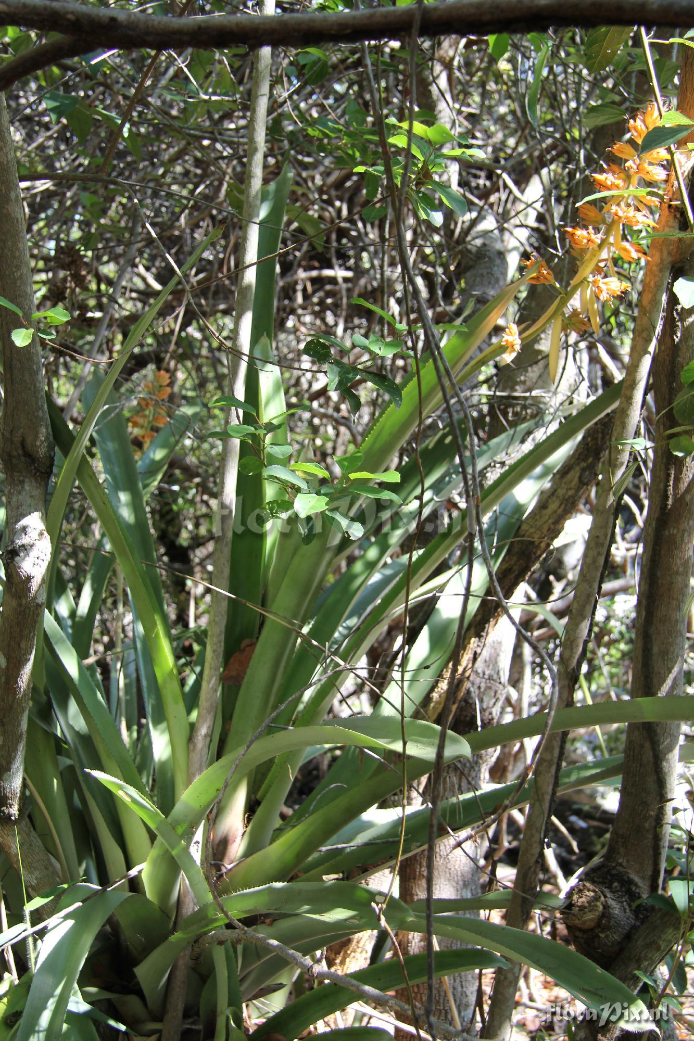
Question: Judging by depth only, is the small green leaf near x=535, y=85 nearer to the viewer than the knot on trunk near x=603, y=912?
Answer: no

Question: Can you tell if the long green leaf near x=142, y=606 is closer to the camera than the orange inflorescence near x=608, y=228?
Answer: no

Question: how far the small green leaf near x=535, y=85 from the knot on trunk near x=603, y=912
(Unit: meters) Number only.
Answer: 1.118

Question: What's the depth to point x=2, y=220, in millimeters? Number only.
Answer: 1185

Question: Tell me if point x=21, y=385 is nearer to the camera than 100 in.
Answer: yes

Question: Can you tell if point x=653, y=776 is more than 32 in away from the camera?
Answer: yes

